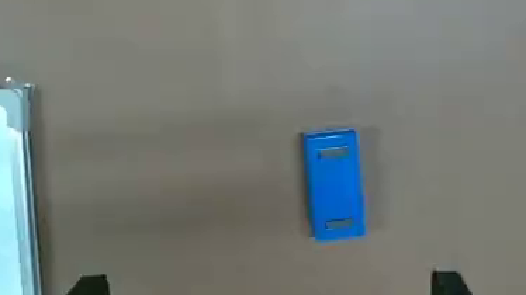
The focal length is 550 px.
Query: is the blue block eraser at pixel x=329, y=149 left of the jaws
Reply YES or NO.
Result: NO.
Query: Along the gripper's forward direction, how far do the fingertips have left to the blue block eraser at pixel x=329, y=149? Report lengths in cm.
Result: 38.0 cm.
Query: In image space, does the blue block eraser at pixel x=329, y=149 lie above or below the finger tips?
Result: Above.
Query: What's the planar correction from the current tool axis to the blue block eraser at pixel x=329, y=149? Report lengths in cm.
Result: 3.1 cm right and 5.3 cm down.
